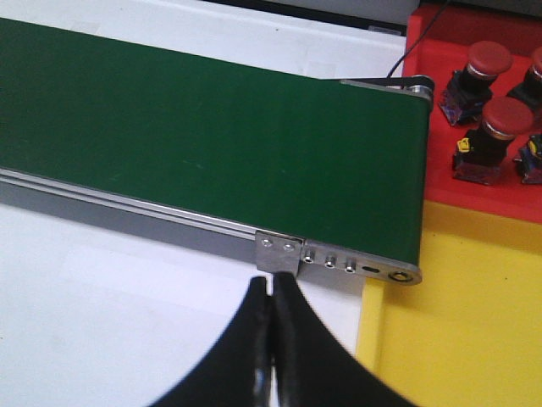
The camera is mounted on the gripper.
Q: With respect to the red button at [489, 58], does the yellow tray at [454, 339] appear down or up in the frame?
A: down
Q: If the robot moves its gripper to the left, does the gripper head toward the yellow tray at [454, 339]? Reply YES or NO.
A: NO
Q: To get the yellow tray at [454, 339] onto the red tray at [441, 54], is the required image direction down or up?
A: up
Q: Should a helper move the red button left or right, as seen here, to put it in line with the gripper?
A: left
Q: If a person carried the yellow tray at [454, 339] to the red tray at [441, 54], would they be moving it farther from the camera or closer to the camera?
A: farther
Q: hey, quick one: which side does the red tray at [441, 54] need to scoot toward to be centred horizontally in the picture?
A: left
